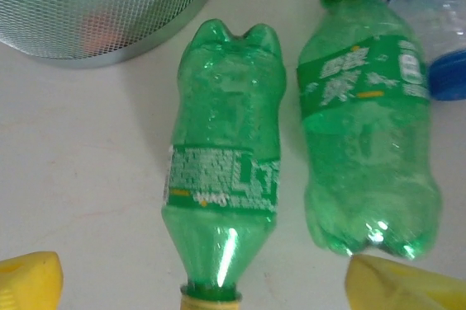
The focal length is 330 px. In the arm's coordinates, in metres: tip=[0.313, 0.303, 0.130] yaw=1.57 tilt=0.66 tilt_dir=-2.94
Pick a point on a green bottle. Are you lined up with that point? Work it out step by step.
Green bottle: at (223, 194)
Spot straight below the gripper: (223, 248)
Gap right in the picture ≈ 0.001 m
Gap up in the picture ≈ 0.025 m
Picture right, in the arm's axes = (cos(yaw), sin(yaw)) = (cos(1.57), sin(1.57)) = (0.001, 1.000)
Picture up, in the arm's axes = (-sin(yaw), cos(yaw)) = (-1.000, 0.001)
Move = gap right × picture right + gap up × picture up = 0.001 × (0.001, 1.000) + 0.025 × (-1.000, 0.001) = (-0.025, 0.001) m
New position = tip + move = (0.313, 0.303) + (-0.025, 0.001) = (0.288, 0.304) m
Length of the move = √((-0.025)² + 0.001²) = 0.025 m
Lined up (within 0.02 m)? 0.025 ≥ 0.02, so no
